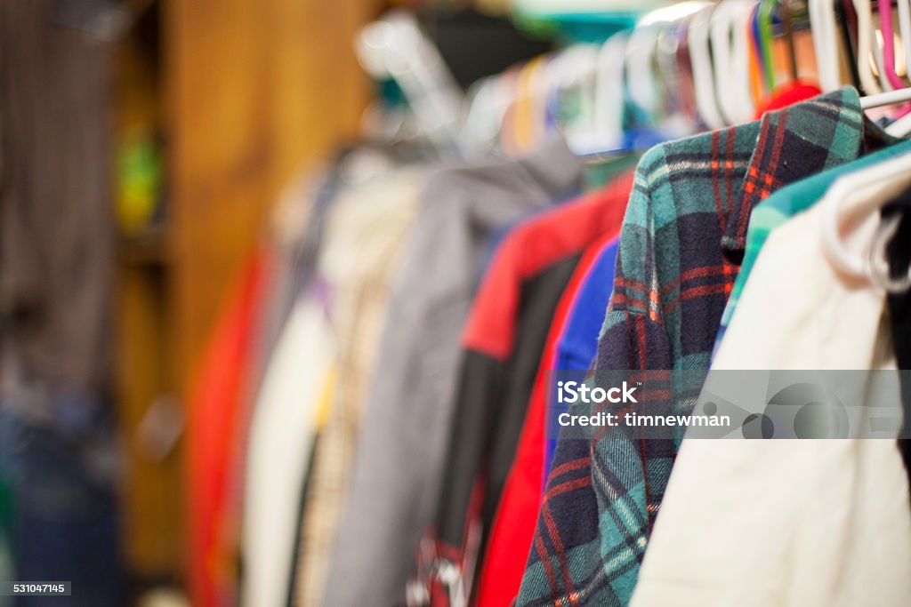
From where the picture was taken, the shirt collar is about 0.888 metres away.
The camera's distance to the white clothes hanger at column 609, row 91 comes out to 1.325 metres.
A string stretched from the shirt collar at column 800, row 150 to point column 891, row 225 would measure 0.097 metres.
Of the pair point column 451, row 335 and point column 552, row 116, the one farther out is point column 552, row 116.
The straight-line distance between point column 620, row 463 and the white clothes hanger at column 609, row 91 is 0.583 metres.
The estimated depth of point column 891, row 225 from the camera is 0.826 metres.
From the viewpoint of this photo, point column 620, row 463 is 0.863 metres away.
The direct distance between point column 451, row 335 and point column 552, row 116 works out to 0.367 metres.
